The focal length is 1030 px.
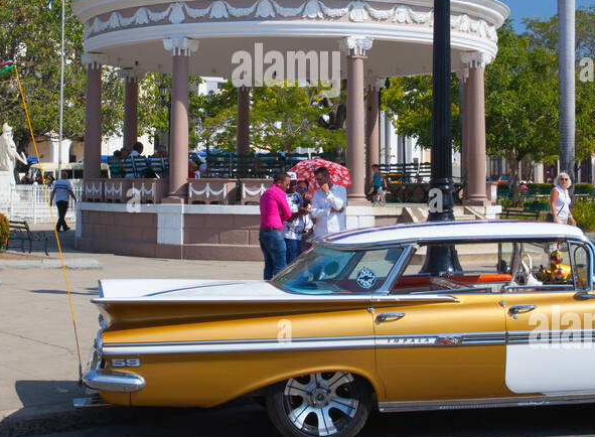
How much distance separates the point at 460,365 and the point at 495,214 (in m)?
18.3

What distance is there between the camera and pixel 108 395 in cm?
683

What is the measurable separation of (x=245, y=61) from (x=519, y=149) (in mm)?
29367

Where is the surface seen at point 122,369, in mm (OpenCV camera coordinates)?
(-1140, 971, 6810)

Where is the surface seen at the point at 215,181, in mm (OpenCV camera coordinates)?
(-1819, -825, 22963)

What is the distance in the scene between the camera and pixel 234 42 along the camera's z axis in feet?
86.4

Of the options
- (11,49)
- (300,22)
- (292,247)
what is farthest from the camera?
(11,49)

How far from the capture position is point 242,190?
74.8 feet

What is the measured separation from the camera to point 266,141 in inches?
1300

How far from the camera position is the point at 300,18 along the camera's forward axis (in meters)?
22.3

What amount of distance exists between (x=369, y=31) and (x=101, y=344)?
1666 cm

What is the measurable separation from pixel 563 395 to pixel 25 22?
44.2 metres

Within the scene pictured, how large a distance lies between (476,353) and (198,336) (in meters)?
1.87

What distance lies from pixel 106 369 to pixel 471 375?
243 cm

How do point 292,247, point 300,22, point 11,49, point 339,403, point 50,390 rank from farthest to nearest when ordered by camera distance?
point 11,49
point 300,22
point 292,247
point 50,390
point 339,403

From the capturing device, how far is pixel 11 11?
4680 centimetres

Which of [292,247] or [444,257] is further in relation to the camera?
[292,247]

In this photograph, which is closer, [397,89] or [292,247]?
[292,247]

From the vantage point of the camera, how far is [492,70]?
170 feet

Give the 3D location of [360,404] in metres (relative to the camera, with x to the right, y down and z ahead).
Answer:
(0.42, 1.24, 7.08)

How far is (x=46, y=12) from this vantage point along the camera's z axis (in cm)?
4732

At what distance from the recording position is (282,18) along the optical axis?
22.2 m

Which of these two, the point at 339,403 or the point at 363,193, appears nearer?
the point at 339,403
